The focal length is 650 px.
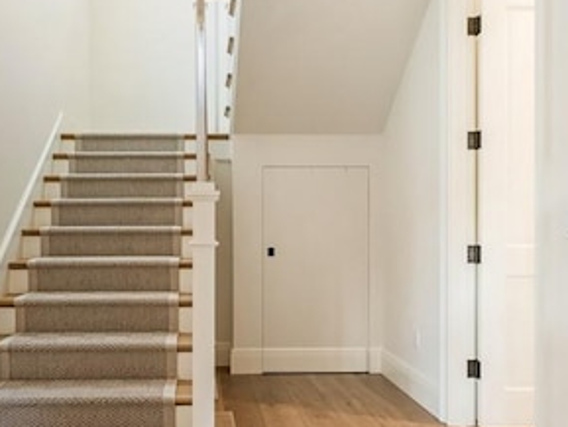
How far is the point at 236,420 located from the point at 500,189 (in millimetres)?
1753

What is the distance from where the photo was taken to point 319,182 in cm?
444

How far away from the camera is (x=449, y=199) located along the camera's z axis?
337cm

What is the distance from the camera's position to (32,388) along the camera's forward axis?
2644 millimetres

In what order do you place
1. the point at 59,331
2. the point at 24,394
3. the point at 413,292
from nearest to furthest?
the point at 24,394
the point at 59,331
the point at 413,292

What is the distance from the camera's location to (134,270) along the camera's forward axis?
3.33 metres

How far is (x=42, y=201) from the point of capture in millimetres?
3807

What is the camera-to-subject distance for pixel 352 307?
14.6ft

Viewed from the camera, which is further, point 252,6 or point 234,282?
point 234,282

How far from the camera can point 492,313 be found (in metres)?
3.33

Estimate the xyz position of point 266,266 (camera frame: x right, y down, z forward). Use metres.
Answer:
(-0.13, 0.36, 4.39)

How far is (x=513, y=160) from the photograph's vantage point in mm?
3359

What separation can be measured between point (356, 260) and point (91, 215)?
5.85 ft

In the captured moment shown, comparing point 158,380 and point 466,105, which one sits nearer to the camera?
point 158,380

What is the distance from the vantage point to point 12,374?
279cm

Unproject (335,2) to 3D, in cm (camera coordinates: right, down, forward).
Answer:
(26, -113, 357)

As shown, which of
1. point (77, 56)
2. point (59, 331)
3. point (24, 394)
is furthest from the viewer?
point (77, 56)

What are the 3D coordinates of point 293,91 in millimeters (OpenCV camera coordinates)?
(47, -747, 4046)

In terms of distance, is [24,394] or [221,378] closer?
[24,394]

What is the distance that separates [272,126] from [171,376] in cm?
200

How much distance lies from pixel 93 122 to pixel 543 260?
4055 millimetres

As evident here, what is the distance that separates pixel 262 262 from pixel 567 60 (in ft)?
8.03

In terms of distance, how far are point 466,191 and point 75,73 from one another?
314cm
